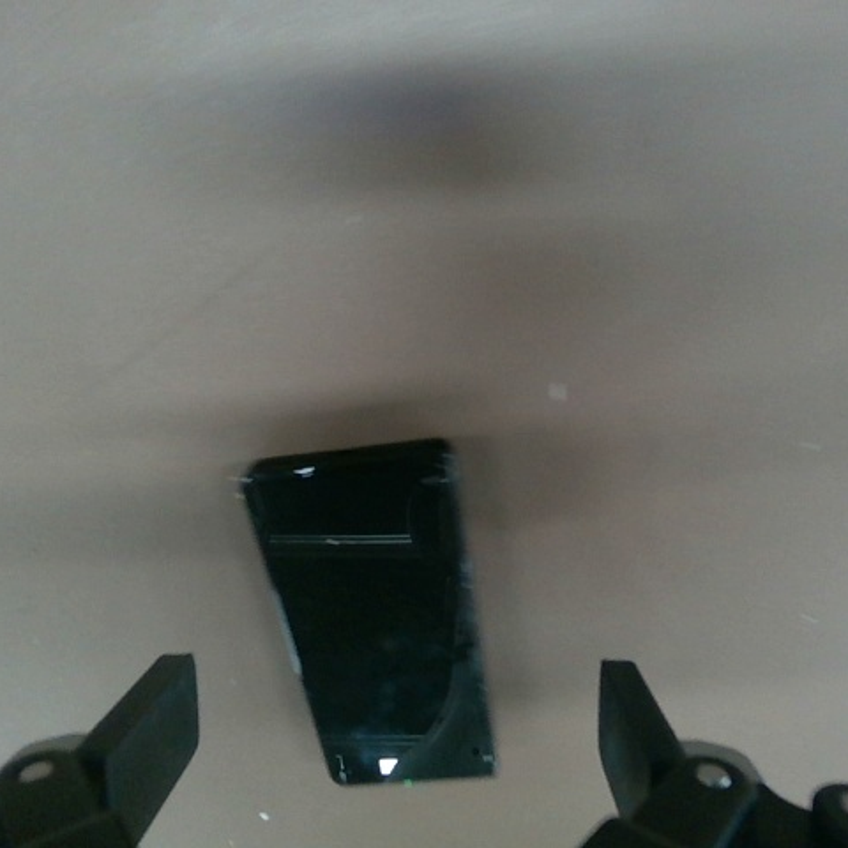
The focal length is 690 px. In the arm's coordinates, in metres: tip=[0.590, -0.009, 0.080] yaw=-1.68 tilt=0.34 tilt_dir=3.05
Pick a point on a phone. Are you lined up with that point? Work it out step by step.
Phone: pixel (375, 610)
Going straight down, the gripper lands at: (412, 510)
Offset right in the image: about -0.014 m
Offset up in the image: about -0.043 m
Image right, in the arm's axes = (cos(yaw), sin(yaw)) = (cos(-1.68), sin(-1.68)) = (-0.109, -0.994)
Image up, in the arm's axes = (-sin(yaw), cos(yaw)) = (0.994, -0.109)
Move = offset right * image right + offset up * image up = -0.014 * (-0.109, -0.994) + (-0.043) * (0.994, -0.109) = (-0.041, 0.019) m
New position = tip + move = (0.590, -0.009) + (-0.041, 0.019) = (0.549, 0.010) m
Length of the move = sqrt((-0.041)^2 + 0.019^2) = 0.045 m
Lined up (within 0.02 m)? 0.045 >= 0.02, so no
